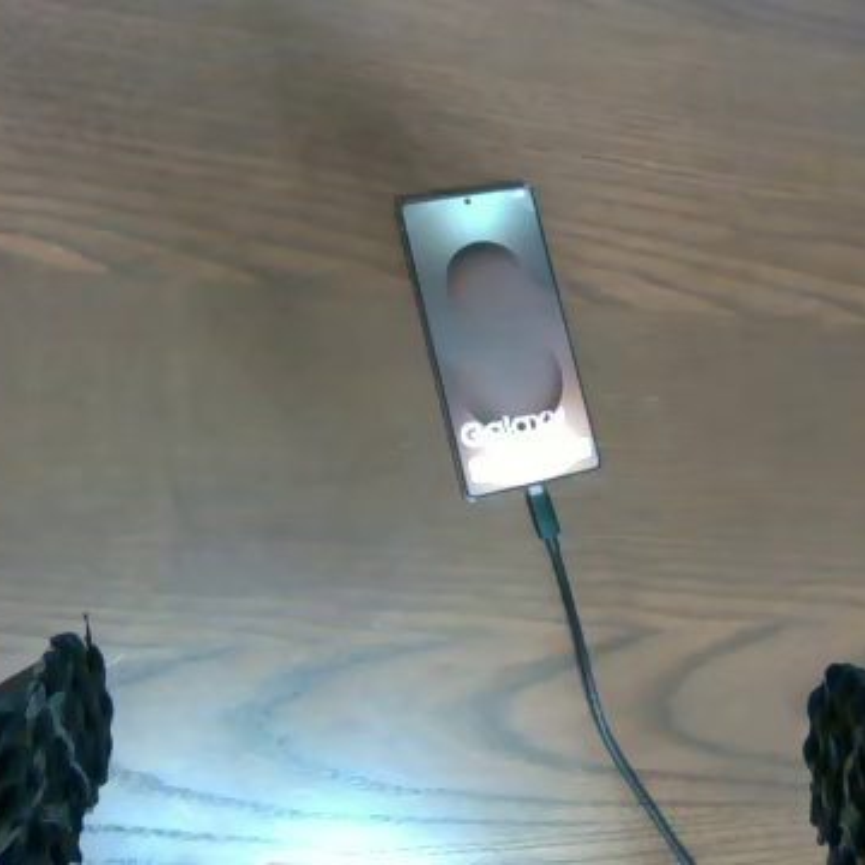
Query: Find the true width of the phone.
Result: Approx. 7.6 centimeters.
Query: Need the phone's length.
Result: Approx. 16.1 centimeters.
